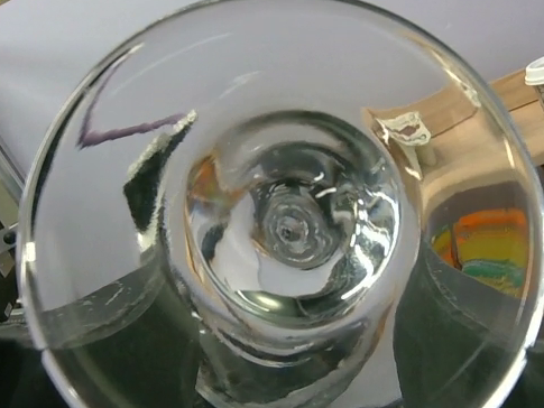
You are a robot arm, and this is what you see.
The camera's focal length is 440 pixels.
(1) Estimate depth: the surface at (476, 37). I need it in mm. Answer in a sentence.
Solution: The depth of the surface at (476, 37) is 681 mm.
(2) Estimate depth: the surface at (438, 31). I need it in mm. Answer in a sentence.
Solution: The depth of the surface at (438, 31) is 685 mm.
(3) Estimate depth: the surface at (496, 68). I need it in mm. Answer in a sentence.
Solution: The depth of the surface at (496, 68) is 695 mm.
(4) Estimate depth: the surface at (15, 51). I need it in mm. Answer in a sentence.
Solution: The depth of the surface at (15, 51) is 761 mm.
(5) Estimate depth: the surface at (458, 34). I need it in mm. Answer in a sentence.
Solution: The depth of the surface at (458, 34) is 682 mm.
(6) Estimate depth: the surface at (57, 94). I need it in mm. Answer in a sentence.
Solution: The depth of the surface at (57, 94) is 783 mm.
